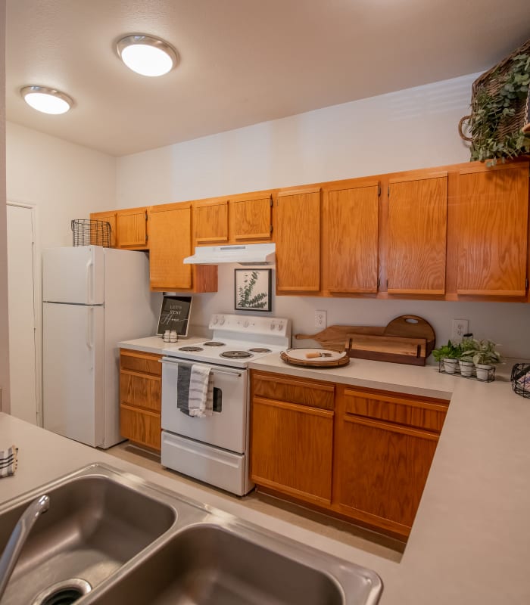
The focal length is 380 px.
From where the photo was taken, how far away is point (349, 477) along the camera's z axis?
2.17 metres

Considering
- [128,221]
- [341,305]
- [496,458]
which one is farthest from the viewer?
[128,221]

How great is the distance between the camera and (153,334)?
3.65 m

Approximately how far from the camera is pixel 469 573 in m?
0.63

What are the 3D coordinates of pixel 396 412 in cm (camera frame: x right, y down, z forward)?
(69, 58, 201)

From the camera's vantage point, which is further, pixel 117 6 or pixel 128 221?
pixel 128 221

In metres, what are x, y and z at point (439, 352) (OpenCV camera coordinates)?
(1.02, 0.29, 2.23)

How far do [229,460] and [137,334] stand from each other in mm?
1555

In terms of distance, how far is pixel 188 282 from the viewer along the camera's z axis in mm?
3193

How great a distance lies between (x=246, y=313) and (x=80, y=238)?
5.99 feet

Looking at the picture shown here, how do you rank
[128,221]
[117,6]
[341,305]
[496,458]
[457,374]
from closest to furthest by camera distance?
[496,458] → [117,6] → [457,374] → [341,305] → [128,221]

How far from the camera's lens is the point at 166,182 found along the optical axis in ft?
12.2

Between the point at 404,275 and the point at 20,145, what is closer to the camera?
the point at 404,275

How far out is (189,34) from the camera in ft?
6.59

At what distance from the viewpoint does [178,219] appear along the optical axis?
318 cm

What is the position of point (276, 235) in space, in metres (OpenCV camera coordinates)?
(0.08, -0.48, 2.71)

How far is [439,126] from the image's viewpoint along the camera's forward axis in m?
2.45

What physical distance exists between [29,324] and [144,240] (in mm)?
1237

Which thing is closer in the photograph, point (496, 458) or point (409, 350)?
point (496, 458)

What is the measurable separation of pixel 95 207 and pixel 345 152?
2559mm

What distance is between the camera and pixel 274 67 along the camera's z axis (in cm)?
231

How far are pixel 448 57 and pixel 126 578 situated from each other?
2.74 m

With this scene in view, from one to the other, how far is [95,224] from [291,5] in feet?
8.89
